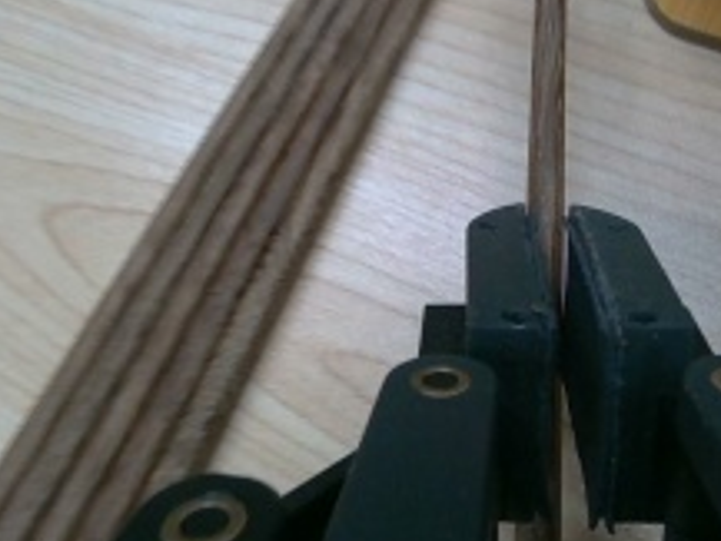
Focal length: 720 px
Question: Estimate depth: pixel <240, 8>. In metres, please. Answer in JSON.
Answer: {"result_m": 0.162}

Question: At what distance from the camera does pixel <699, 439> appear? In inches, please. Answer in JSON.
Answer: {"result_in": 2.4}

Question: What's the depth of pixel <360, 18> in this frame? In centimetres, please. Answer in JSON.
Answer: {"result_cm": 14.9}

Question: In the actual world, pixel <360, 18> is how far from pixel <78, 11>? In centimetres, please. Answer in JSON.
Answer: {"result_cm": 6.9}

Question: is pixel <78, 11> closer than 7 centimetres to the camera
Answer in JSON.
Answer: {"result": false}

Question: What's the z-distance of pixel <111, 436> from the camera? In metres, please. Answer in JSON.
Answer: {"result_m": 0.136}

